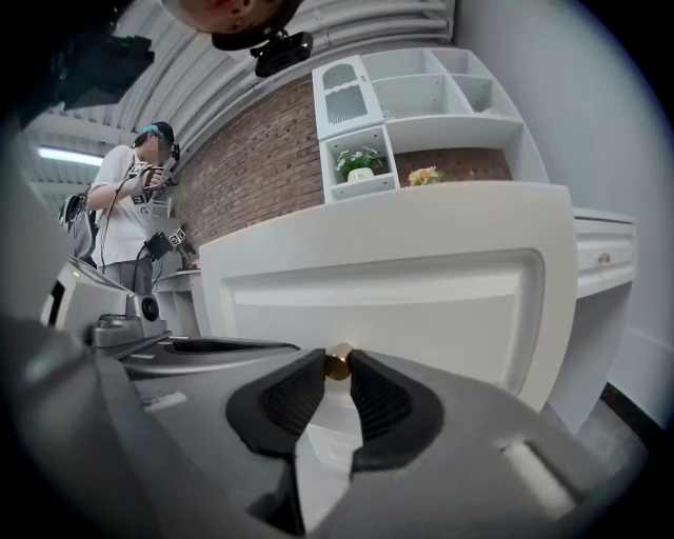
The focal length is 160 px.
i need the depth for point <249, 285>
A rough figure will do.
~13 centimetres
Estimate how far from the lens point <348, 196> is. A rough figure will do.
~68 centimetres
Estimate the real-world distance between point <444, 353> and point <249, 285>. A rough figure will do.
~17 centimetres
Which is farther away in this picture, point <193, 278> or point <225, 156>?
point <225, 156>
Can you tell how far point <361, 167> is from the camera? A rough figure will do.
~60 centimetres
Range to point <251, 216>? A rough figure will do.
~114 centimetres
What distance is point <444, 353> from the camera at? A rough figure will do.
~9 centimetres
